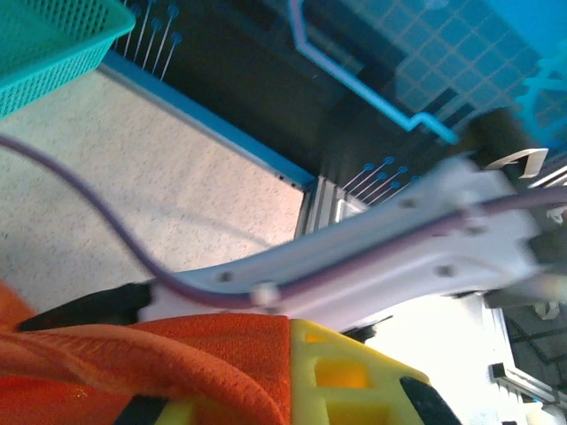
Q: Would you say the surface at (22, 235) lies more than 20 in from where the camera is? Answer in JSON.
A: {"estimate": false}
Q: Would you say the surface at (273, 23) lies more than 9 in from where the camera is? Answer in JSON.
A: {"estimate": true}
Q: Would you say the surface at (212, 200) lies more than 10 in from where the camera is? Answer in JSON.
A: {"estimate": true}
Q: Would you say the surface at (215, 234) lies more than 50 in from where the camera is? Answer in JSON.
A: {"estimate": false}
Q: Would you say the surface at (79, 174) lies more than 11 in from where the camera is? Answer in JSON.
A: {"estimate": true}
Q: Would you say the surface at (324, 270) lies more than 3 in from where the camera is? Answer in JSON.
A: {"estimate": true}
